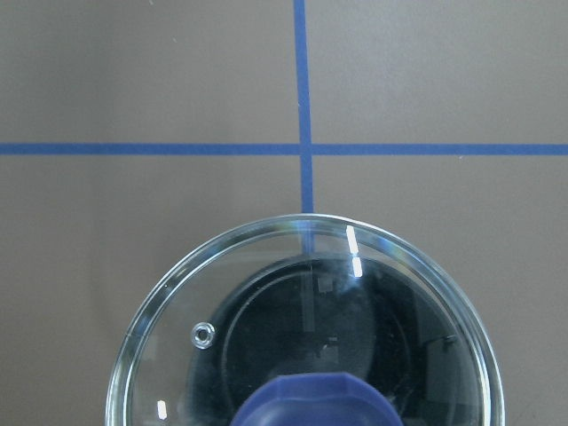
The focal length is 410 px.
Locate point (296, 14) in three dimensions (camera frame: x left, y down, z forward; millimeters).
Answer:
(-11, -179, 368)

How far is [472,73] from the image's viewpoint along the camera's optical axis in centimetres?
36.8

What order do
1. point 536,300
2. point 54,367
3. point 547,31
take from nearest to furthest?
point 54,367 < point 536,300 < point 547,31

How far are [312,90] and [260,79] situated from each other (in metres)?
0.047

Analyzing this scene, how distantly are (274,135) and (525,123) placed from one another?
0.733ft

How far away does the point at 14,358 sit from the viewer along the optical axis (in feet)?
1.058

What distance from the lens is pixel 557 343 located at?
0.343 meters

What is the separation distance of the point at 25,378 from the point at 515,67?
490 millimetres

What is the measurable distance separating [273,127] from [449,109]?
6.14 inches

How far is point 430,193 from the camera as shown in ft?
1.161

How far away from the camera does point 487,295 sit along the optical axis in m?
0.345

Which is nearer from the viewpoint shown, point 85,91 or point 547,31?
point 85,91

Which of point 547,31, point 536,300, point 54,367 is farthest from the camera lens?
point 547,31

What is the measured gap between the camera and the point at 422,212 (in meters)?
0.351

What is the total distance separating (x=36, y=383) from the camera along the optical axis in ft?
1.053

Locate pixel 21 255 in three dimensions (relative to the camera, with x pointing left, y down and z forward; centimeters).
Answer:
(21.2, 3.3, 33.2)

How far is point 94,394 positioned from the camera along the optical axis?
322mm

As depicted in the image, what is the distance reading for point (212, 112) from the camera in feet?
1.159

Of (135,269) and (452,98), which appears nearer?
(135,269)

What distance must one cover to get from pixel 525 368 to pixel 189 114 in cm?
35.3

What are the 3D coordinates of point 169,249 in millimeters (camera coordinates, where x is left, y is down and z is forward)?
(94, 29, 338)

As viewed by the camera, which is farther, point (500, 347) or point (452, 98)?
point (452, 98)
